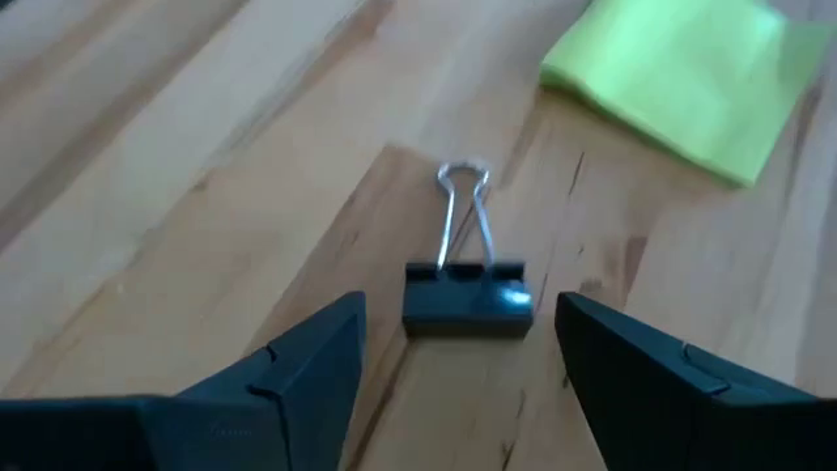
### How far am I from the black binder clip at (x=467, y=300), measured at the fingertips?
0.1 inches.

